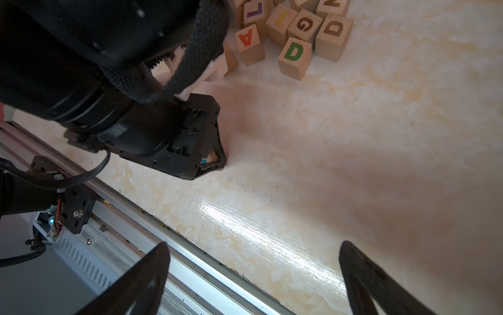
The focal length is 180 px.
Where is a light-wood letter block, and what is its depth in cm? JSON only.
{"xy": [332, 36], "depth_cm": 19.3}
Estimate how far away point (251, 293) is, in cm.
21.0
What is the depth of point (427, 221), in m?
0.17
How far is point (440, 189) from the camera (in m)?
0.17
